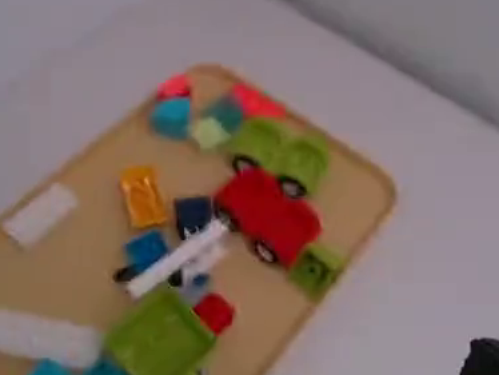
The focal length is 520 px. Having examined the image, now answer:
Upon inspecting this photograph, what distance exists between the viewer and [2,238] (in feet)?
1.475

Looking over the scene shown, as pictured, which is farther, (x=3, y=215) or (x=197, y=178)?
(x=197, y=178)

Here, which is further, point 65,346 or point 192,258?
point 192,258

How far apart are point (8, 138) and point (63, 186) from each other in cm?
9.1

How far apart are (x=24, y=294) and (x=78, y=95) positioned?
0.763 feet

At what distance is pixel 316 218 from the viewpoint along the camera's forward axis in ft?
1.562

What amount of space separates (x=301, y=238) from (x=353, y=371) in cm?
11.7

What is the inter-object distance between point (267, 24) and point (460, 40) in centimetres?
22.6

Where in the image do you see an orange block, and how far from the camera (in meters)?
(141,197), 0.469 meters

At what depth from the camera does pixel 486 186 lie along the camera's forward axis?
21.97 inches

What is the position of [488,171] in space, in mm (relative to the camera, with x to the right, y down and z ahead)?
(253, -17, 570)

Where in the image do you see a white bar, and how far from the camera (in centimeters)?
[178, 260], 42.0 centimeters

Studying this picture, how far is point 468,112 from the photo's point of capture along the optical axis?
615 mm

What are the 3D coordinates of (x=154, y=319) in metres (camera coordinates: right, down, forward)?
(-0.073, 0.100, 0.393)

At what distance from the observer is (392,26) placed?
63.2 cm

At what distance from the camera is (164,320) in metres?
0.394

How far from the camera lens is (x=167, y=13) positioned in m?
0.649

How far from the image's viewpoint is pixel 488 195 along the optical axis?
55.2 centimetres

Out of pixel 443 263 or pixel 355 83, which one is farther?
pixel 355 83
